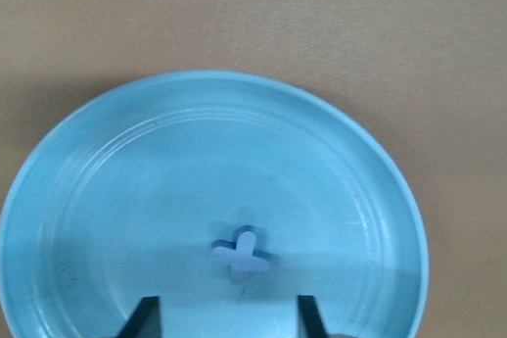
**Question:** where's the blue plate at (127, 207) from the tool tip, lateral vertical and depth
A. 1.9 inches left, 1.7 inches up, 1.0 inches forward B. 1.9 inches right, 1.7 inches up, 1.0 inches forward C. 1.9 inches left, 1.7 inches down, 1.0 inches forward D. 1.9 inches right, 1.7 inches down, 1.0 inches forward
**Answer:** A

